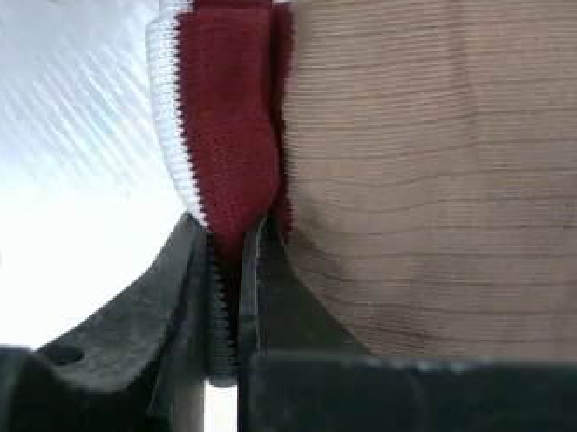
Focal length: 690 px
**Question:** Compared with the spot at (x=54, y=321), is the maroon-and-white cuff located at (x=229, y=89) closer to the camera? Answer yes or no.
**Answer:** yes

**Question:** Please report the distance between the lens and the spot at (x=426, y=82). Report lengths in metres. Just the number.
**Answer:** 0.138

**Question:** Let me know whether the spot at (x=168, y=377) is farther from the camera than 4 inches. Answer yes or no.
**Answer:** no

